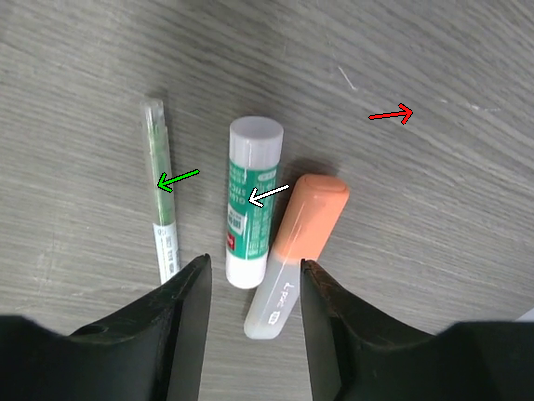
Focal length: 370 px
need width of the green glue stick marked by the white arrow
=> Roughly 1.9 cm
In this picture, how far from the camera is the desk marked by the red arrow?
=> Roughly 14.8 cm
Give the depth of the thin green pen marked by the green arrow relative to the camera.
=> Roughly 14.4 cm
